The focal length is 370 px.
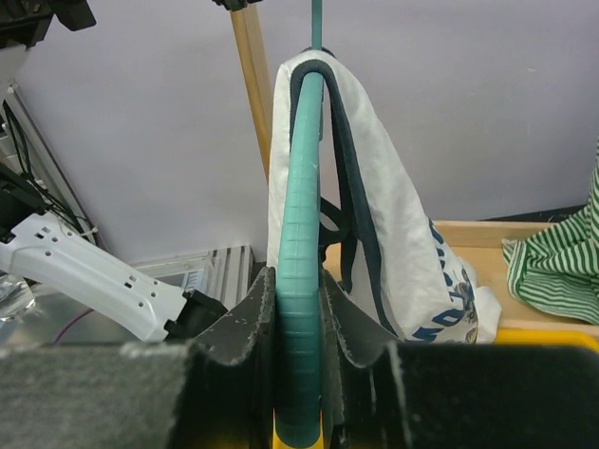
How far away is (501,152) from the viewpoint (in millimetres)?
692

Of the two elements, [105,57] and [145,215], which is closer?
[105,57]

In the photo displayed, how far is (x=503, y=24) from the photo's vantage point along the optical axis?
1.875 ft

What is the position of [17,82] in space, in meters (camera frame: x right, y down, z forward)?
(-0.444, -0.224, 0.586)

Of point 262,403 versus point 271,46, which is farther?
point 271,46

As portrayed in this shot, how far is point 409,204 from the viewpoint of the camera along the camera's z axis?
0.790 feet

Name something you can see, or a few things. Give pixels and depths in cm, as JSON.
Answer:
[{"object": "teal bar", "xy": [300, 234], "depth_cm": 12.6}]

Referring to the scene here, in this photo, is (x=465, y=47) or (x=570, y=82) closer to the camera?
(x=465, y=47)

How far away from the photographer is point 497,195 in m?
0.743

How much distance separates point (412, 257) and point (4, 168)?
17.32 inches

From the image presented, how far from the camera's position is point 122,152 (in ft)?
2.156

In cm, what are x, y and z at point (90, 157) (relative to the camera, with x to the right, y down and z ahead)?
(-37.0, -11.9, 65.9)

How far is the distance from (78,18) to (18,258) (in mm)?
257

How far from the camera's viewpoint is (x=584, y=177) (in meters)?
0.732

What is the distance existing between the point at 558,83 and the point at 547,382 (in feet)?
2.529

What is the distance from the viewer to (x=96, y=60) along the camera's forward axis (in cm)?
57.5

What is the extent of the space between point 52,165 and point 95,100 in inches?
5.75

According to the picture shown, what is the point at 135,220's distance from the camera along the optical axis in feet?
2.419
